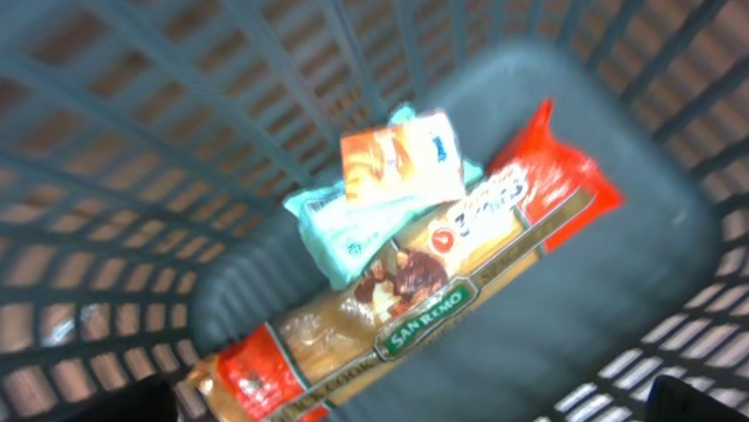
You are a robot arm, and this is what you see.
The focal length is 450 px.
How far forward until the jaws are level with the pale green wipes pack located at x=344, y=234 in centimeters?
21.0 cm from the fingertips.
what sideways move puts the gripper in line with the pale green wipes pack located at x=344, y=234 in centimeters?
Estimate: 4.0 cm to the left.
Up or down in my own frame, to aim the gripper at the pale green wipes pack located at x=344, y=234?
Go down.
